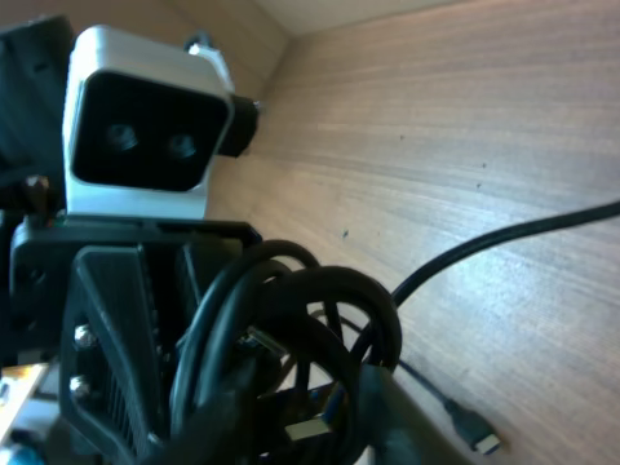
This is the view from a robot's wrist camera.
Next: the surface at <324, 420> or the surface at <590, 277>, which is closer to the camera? The surface at <324, 420>.
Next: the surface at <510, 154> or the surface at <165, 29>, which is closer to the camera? The surface at <510, 154>.
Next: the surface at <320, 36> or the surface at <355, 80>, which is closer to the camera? The surface at <355, 80>.
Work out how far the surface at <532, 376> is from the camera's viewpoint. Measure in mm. 284 mm.
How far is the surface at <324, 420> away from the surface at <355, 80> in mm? 602 mm.
